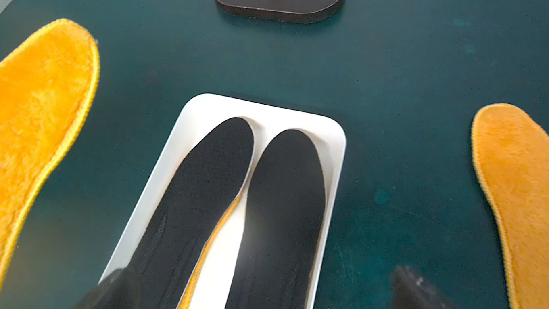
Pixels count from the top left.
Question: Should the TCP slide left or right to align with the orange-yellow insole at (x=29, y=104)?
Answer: left

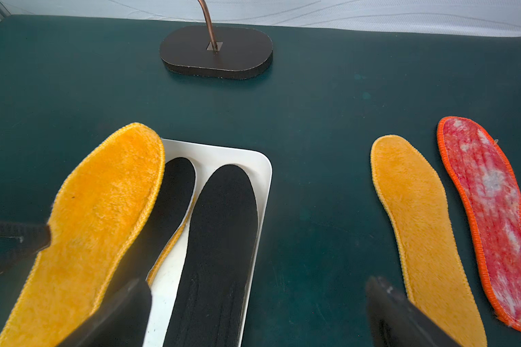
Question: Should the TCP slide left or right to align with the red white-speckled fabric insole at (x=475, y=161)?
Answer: right

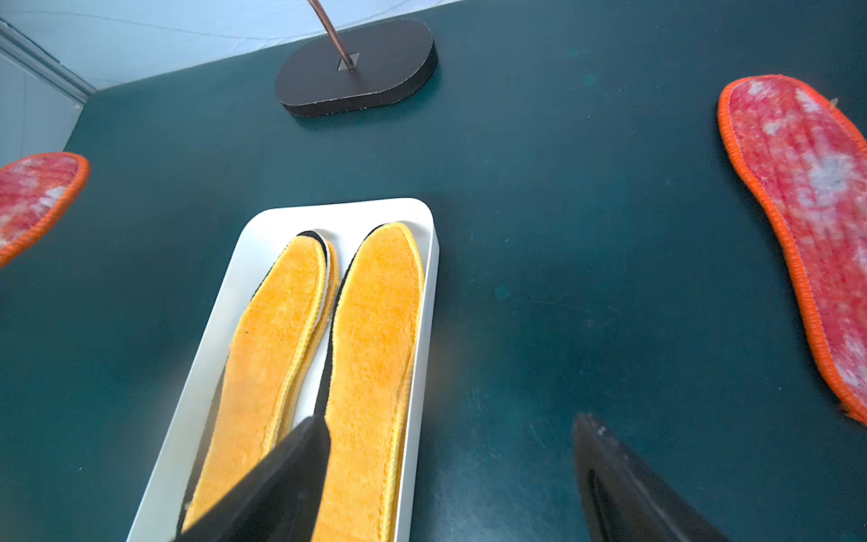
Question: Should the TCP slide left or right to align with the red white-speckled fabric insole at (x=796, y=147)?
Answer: right

